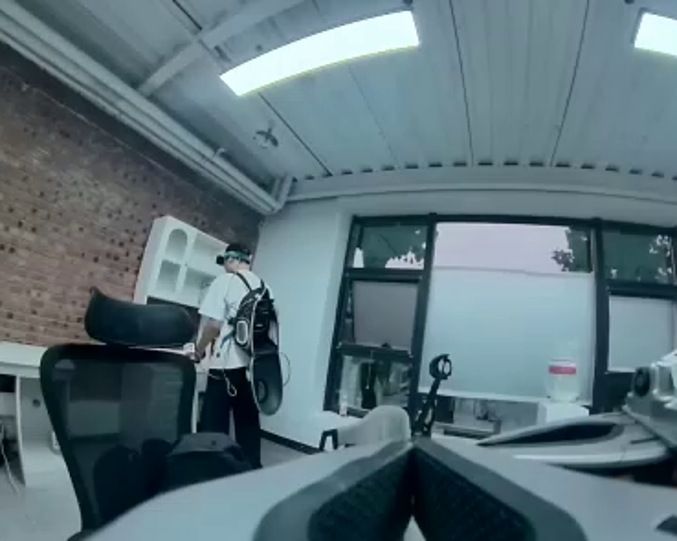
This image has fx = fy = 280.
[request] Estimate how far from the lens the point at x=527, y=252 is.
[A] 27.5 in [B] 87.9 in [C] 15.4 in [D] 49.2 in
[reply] B
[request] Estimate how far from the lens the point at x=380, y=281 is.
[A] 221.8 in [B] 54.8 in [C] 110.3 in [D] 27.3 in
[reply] C
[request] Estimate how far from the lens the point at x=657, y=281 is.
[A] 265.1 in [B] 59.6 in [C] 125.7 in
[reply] B
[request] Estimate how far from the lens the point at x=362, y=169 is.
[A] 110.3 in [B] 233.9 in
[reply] A
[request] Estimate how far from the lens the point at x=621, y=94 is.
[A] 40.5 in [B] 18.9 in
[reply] A
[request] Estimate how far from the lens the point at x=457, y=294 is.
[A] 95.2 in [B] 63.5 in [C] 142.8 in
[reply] A
